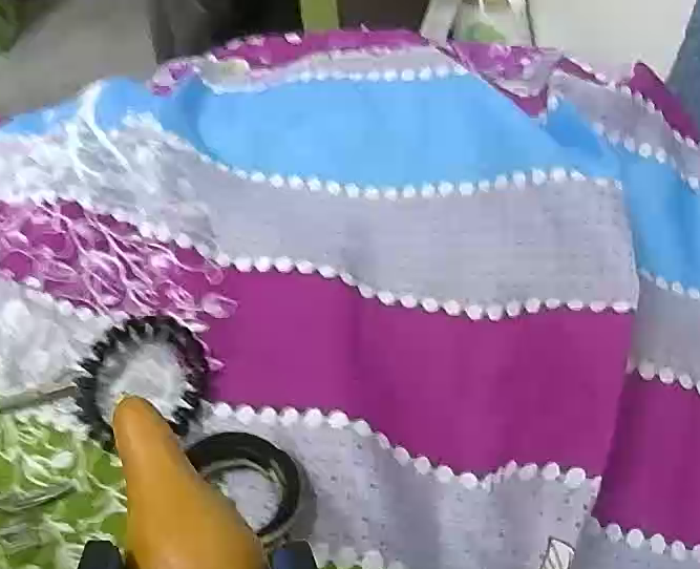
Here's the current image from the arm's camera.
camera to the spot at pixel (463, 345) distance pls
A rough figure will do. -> The spot at pixel (463, 345) sits about 24 centimetres away.
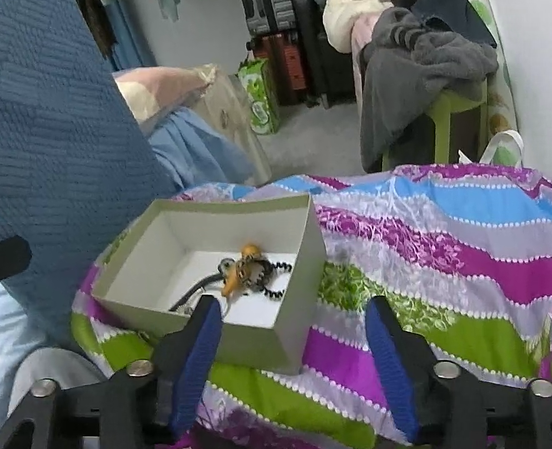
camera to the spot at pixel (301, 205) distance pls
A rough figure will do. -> The spot at pixel (301, 205) sits about 41 centimetres away.
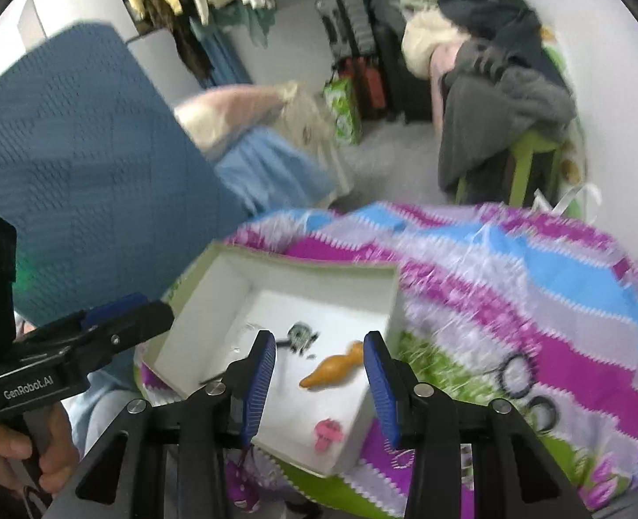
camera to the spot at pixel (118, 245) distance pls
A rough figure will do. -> The spot at pixel (118, 245) sits about 27 centimetres away.
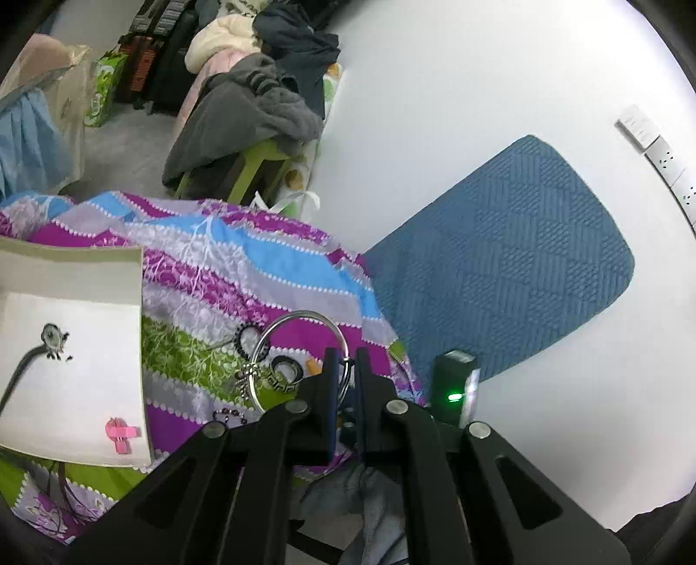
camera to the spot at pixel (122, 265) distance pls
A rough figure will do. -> The spot at pixel (122, 265) sits about 18 centimetres away.
